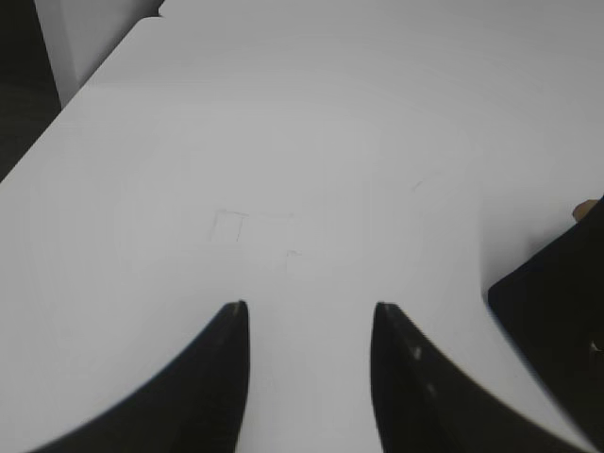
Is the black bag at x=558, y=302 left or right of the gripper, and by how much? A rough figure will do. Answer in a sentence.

Lining my fingers up with the black bag at x=558, y=302 takes a sideways move of 174 mm right.

